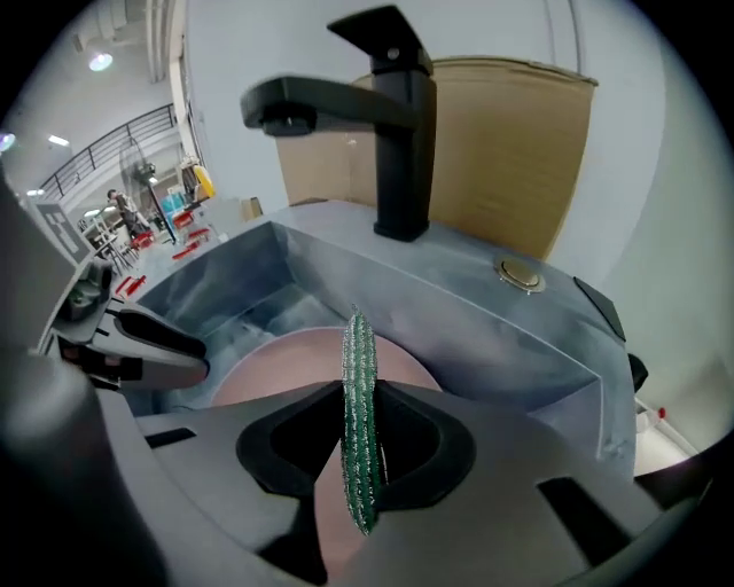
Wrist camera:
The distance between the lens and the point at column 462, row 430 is 2 in.
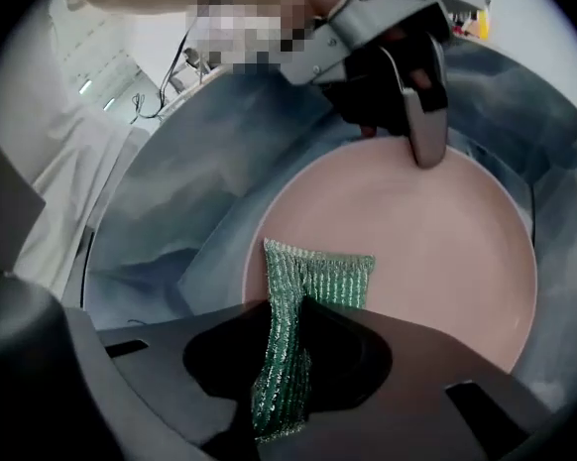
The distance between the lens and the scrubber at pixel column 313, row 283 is 4 in.
